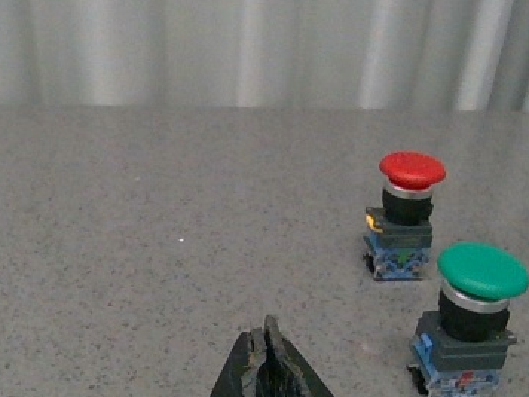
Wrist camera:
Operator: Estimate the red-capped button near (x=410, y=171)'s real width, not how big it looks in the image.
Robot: 0.037 m
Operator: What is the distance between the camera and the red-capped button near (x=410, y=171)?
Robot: 0.350 m
